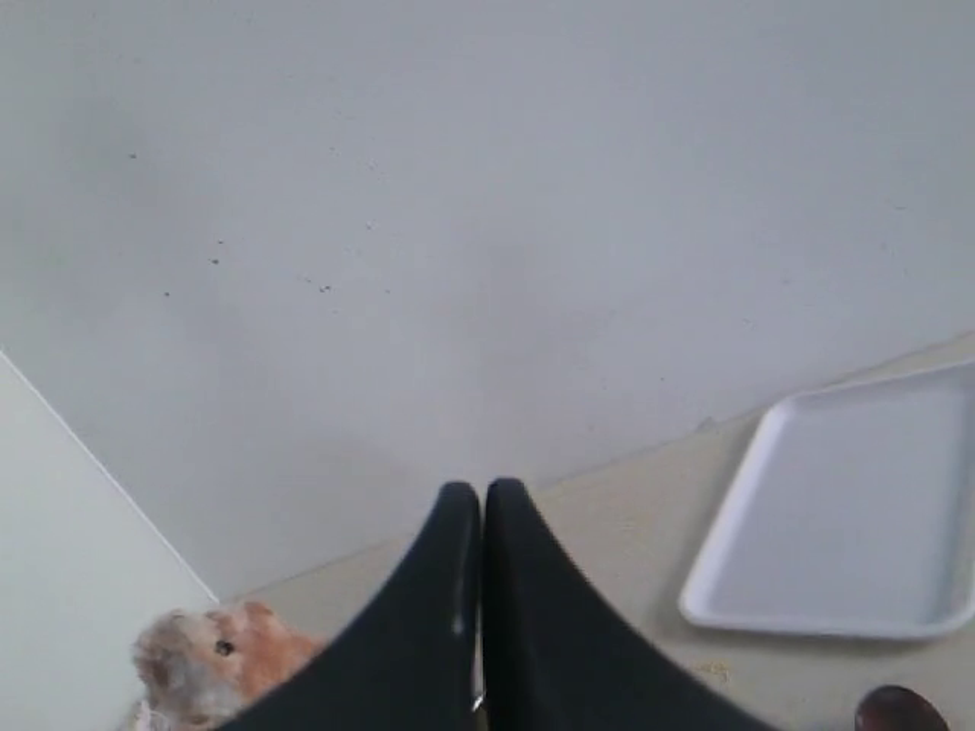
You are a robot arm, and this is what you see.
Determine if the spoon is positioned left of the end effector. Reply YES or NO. NO
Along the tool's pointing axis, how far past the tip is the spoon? 189 mm
